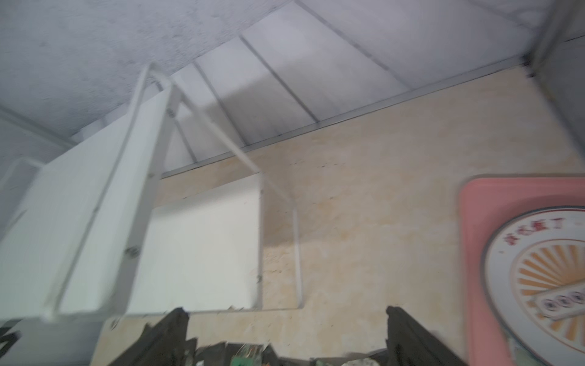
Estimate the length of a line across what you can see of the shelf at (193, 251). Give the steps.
Physical size: about 19.0 cm
Edge pixels: (192, 196), (196, 311)
Apparent size = sqrt((196 - 192)^2 + (311 - 196)^2) = 115 px
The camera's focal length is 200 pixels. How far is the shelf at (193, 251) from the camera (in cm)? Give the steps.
Depth = focal length * physical size / apparent size = 200 * 19.0 / 115 = 33.0 cm
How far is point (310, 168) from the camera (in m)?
0.50
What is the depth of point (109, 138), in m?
0.24
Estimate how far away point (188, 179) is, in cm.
70.8
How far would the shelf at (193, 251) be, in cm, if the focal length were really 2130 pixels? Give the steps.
Depth = focal length * physical size / apparent size = 2130 * 19.0 / 115 = 351.9 cm
